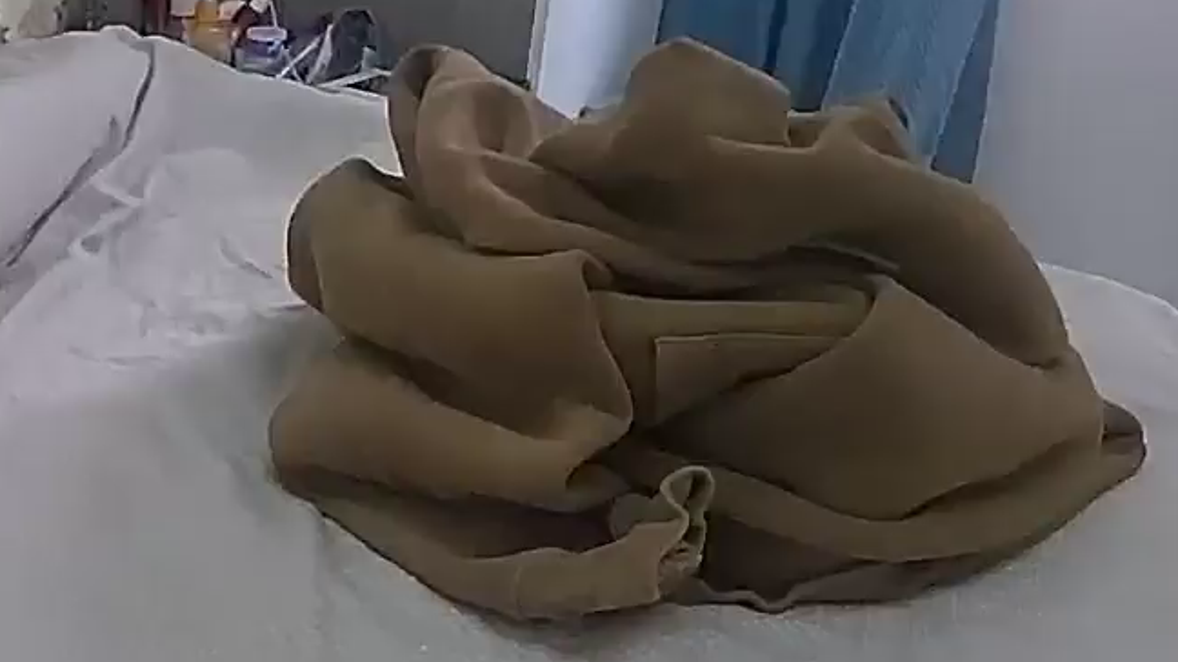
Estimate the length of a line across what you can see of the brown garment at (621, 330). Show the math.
Real span ≈ 38.3 cm
Endpoints: (346, 340), (1059, 315)
Span in the image = √((1059 − 346)² + (340 − 315)²) = 713 px
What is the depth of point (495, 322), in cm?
66.1
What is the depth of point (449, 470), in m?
0.658
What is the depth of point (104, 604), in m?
0.572
